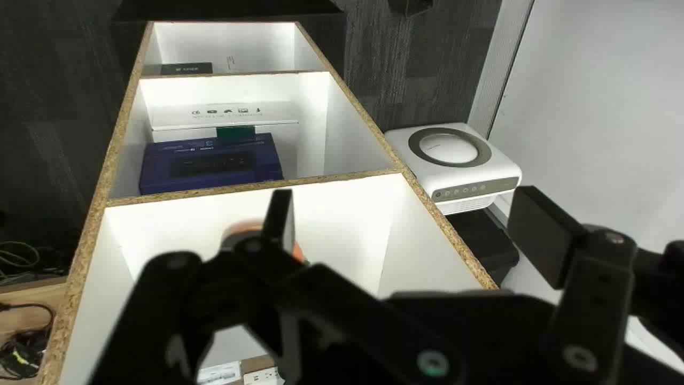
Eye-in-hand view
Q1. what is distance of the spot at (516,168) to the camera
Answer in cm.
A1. 123.8 cm.

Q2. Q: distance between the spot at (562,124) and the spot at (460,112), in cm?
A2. 36.1 cm.

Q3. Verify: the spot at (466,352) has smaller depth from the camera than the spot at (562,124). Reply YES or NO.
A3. YES.

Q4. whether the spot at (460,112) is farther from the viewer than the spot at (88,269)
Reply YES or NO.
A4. YES.

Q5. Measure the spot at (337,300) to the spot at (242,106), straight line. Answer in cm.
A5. 52.5 cm.

